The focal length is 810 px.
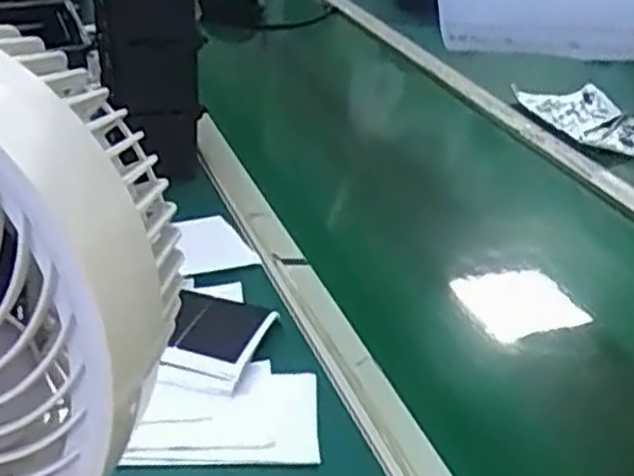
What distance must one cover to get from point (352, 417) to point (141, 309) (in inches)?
11.44

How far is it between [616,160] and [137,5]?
637 mm

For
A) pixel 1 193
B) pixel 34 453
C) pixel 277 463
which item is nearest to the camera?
pixel 1 193

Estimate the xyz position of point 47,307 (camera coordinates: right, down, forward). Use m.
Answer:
(-0.087, 0.022, 0.259)

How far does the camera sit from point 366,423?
0.58 meters

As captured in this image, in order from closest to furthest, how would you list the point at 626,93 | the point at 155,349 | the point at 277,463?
the point at 155,349 < the point at 277,463 < the point at 626,93

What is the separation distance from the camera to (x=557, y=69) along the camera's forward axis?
61.39 inches

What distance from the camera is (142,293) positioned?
332 mm

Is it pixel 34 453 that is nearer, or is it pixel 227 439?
pixel 34 453

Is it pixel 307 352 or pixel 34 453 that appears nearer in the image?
pixel 34 453

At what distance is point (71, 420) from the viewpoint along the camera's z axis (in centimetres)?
27.3

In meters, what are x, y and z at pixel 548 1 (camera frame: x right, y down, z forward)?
(0.117, -0.120, 0.411)

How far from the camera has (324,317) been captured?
2.251 ft

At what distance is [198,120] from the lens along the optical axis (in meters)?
0.89

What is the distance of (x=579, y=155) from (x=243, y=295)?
0.57m

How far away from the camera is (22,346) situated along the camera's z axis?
0.871 feet

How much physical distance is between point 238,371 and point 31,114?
1.144 feet

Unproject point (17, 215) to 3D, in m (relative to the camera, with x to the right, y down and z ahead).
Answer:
(-0.093, -0.007, 0.249)

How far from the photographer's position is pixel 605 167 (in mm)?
1055

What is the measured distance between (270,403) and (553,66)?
117.8 cm

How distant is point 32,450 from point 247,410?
31.7cm

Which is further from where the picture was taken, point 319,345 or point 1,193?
point 319,345

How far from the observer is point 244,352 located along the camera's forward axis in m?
0.62
